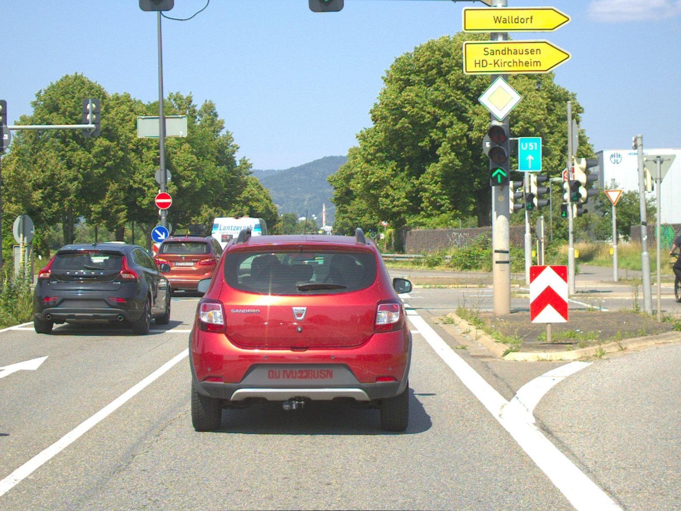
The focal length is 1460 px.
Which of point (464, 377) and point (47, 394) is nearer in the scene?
point (47, 394)

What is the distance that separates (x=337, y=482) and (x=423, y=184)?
70.5 meters

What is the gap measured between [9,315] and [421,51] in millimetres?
57746

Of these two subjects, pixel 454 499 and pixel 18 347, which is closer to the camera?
pixel 454 499

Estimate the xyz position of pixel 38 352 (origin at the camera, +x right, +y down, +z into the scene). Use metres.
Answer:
(-3.94, 1.25, 18.98)

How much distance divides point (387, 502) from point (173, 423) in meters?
4.07

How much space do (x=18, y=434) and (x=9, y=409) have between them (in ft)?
5.17

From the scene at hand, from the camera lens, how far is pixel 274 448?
10.7m

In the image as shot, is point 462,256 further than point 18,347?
Yes

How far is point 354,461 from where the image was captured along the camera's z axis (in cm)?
1006

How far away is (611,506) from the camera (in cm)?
837

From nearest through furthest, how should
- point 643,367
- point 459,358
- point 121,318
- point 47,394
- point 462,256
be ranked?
point 47,394
point 643,367
point 459,358
point 121,318
point 462,256

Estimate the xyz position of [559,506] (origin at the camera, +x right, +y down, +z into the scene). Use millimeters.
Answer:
(1248, 1417, 8331)

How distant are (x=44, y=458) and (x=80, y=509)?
1877 millimetres

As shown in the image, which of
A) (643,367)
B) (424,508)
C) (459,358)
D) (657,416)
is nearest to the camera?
(424,508)

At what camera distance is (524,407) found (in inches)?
519

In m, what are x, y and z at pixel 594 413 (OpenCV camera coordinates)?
(2.23, 1.38, 12.83)

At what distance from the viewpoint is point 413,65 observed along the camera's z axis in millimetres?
78703

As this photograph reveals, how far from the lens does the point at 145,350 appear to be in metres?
19.5

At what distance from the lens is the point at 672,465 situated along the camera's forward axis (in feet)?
32.4

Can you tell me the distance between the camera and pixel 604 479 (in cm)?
924

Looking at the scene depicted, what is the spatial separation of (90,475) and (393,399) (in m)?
2.42

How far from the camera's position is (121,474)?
9462mm
